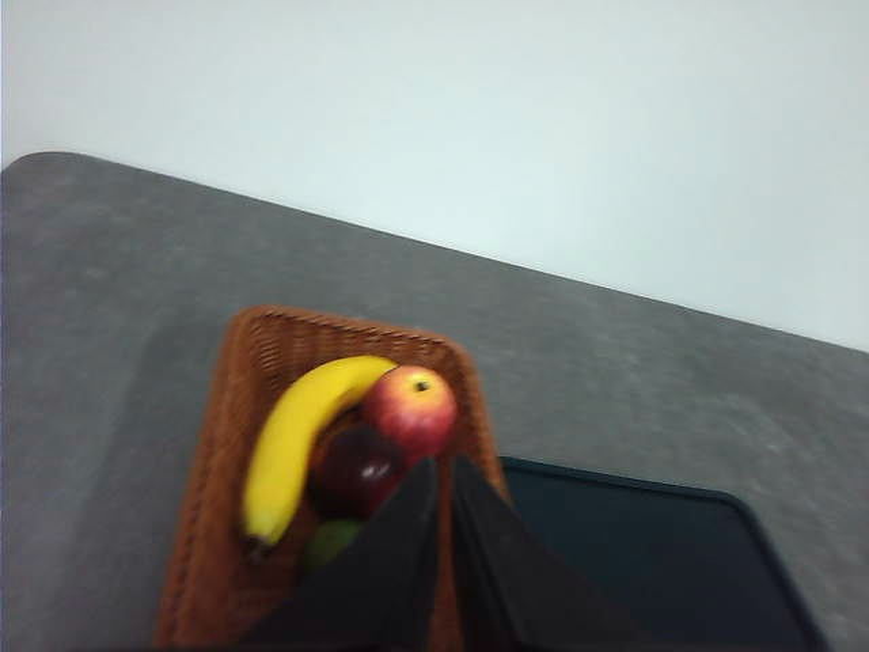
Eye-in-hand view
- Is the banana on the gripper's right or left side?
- Left
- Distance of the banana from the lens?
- Approximately 41.0 cm
